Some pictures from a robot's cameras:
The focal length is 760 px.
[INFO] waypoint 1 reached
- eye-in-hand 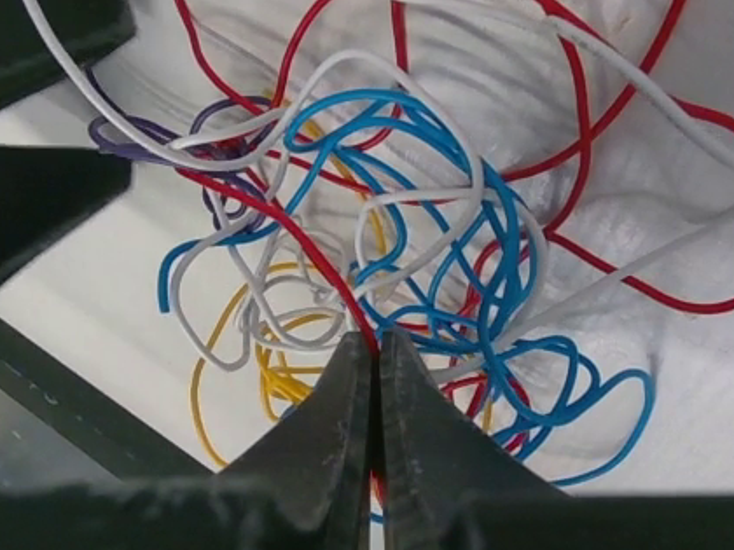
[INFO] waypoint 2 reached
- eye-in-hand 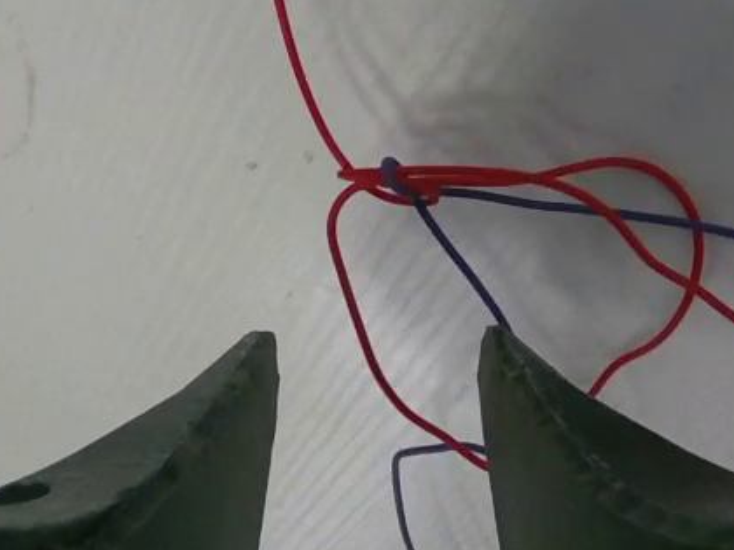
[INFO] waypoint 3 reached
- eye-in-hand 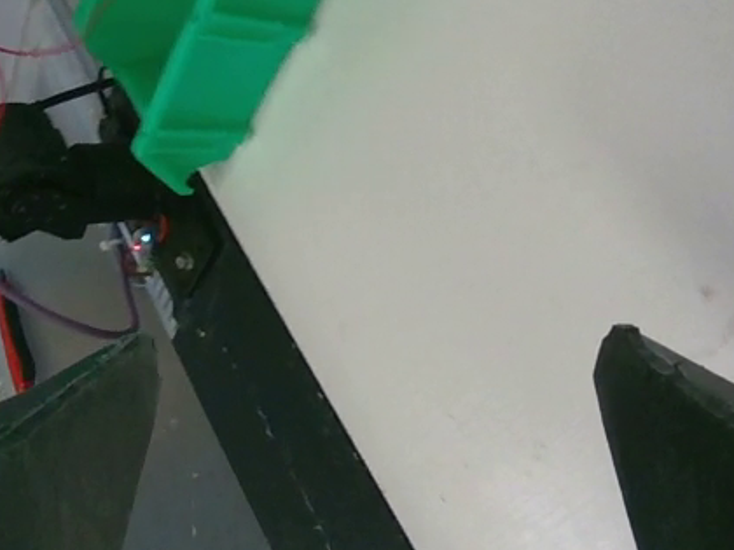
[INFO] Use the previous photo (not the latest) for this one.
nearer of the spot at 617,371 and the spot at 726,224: spot at 726,224
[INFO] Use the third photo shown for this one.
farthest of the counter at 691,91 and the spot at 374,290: spot at 374,290
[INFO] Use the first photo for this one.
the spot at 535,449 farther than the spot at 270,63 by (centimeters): 3.4
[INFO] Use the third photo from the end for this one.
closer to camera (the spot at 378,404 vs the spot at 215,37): spot at 378,404
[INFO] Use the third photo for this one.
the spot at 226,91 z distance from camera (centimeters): 47.0
